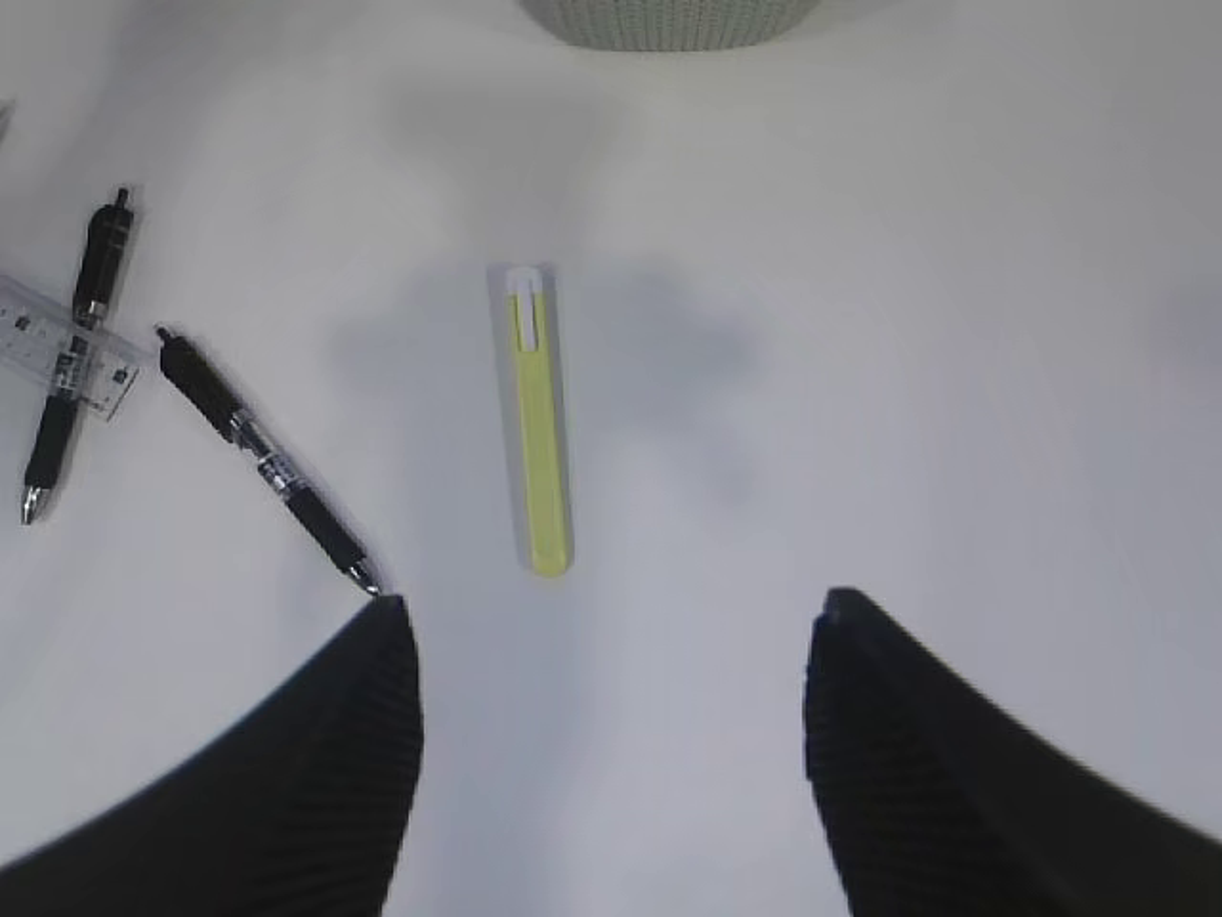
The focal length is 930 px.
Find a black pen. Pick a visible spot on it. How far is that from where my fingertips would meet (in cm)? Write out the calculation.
Where the fingertips would meet: at (605, 618), depth: about 12.1 cm
Black pen: at (184, 363), depth: about 39.3 cm
Forward = object depth - fingertip depth = 39.3 - 12.1 = 27.2 cm
Right of the fingertips: about -17.8 cm
Down from the fingertips: about -5.0 cm
Distance = sqrt(forward^2 + right^2 + down^2) = sqrt(27.2^2 + (-17.8)^2 + (-5.0)^2) = 32.9 cm
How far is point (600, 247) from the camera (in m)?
0.401
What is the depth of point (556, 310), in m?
0.398
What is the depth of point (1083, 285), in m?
0.388
